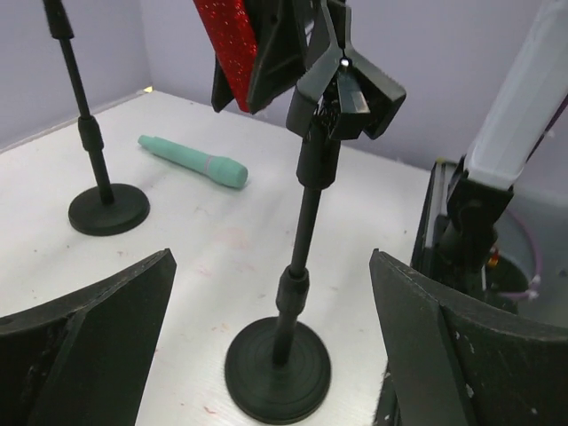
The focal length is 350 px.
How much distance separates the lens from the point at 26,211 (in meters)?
0.499

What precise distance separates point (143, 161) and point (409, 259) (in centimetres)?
48.7

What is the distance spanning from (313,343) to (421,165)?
53.6cm

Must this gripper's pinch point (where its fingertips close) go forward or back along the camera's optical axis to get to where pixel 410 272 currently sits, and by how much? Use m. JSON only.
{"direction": "back", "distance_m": 0.034}

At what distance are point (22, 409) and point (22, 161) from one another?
676 mm

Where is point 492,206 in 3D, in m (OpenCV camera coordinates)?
(0.245, -0.013, 0.411)

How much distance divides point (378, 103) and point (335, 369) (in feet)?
0.986

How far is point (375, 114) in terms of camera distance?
0.512 ft

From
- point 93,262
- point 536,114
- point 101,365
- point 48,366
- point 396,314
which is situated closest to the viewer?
point 48,366

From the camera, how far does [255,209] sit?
558mm

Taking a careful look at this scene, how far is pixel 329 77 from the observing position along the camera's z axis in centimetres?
14.8

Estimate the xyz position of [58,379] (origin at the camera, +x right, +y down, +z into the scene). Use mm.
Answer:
(-50, 35, 75)

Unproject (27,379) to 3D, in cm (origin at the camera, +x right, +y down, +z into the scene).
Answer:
(-5.0, 3.1, 6.7)

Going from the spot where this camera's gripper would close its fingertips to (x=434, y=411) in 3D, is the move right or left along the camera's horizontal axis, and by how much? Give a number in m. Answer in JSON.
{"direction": "right", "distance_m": 0.044}

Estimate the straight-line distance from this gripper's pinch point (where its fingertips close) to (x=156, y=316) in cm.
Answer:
5.0

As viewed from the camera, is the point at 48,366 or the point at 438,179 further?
the point at 438,179

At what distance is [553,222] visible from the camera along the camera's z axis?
0.614m

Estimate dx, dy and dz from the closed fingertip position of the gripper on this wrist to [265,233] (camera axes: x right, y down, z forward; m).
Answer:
(-0.024, 0.006, 0.367)

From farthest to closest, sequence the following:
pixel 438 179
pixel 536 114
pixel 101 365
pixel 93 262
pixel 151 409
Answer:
pixel 438 179 > pixel 93 262 > pixel 536 114 > pixel 151 409 > pixel 101 365

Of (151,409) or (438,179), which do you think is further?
(438,179)

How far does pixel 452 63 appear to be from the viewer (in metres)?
0.633

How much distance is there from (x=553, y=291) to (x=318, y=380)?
375 mm

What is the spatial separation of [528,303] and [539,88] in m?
0.286

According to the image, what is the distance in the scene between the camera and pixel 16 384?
64mm

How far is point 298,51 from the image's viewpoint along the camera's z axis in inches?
13.18

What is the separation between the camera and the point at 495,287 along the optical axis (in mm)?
484
